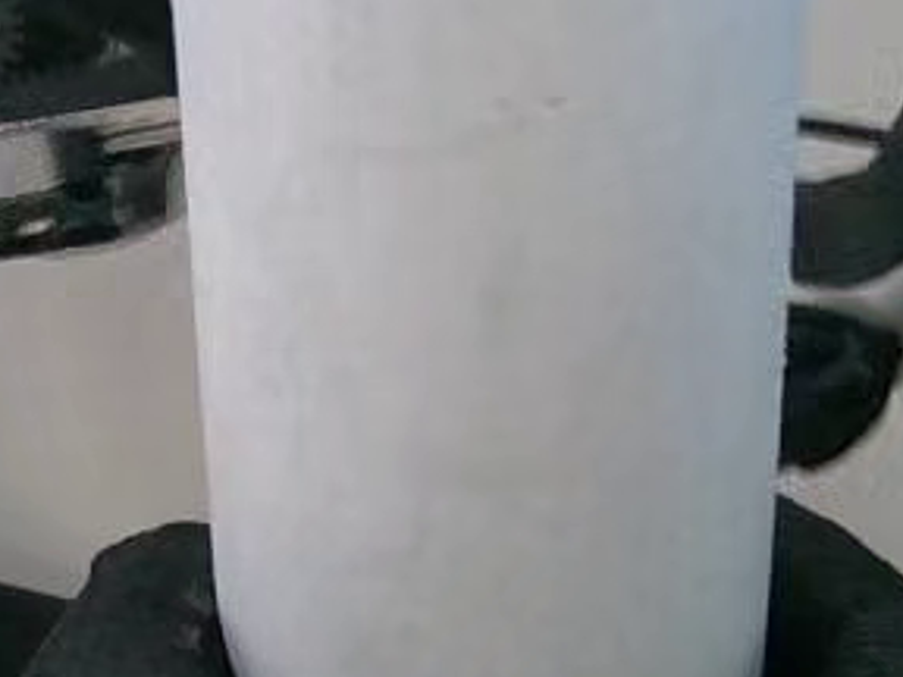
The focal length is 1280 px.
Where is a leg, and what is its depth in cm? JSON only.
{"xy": [478, 390], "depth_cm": 6.3}
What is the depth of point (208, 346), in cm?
7.1
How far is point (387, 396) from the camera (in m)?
0.064
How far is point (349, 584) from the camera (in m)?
0.067
